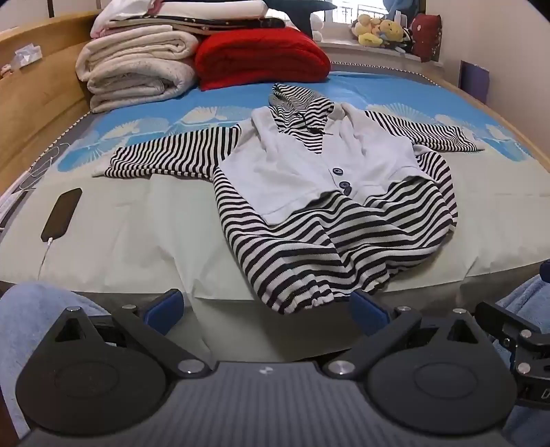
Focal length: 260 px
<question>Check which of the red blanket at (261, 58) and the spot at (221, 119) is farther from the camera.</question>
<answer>The red blanket at (261, 58) is the farther one.</answer>
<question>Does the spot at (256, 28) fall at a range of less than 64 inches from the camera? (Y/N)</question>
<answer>Y.</answer>
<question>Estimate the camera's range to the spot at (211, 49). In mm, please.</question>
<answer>About 843 millimetres from the camera.</answer>
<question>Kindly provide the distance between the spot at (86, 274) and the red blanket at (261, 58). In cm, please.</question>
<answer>Estimated: 100.4 centimetres.</answer>
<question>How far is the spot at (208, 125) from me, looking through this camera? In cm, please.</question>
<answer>69.3 centimetres from the camera.</answer>
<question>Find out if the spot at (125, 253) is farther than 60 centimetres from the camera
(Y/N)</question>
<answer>N.</answer>
